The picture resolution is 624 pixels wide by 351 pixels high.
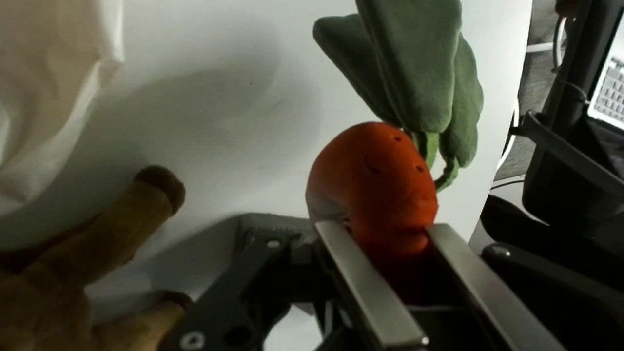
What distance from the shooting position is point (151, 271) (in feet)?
0.78

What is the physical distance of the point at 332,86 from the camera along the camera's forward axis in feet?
0.82

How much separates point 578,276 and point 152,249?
0.23 m

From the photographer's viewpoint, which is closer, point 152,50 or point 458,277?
point 458,277

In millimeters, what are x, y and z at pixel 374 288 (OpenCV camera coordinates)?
(16, 29, 92)

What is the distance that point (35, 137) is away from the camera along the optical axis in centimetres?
18.5

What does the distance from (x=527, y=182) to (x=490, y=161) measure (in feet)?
1.87

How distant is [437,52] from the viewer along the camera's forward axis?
0.14 m

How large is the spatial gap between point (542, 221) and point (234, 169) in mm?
801

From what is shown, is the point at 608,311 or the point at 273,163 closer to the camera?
the point at 608,311

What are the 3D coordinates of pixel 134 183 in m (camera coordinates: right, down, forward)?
(-0.103, 0.003, 0.205)

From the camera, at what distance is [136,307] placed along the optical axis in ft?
0.79

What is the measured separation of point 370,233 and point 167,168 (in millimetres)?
157

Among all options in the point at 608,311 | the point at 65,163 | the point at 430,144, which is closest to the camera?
the point at 608,311

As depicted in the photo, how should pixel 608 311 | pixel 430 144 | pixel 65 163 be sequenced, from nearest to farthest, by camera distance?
pixel 608 311 < pixel 430 144 < pixel 65 163

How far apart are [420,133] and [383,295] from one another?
0.267ft

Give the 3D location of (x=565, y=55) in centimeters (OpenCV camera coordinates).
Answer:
(46.5, -22.6, 66.2)

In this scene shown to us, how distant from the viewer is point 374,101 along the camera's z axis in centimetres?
16.2

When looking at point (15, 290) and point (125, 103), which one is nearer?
point (15, 290)

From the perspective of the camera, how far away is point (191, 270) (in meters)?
0.25

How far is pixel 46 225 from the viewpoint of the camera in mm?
214

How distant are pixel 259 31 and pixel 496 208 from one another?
820mm

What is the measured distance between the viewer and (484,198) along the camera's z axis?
31.6 cm
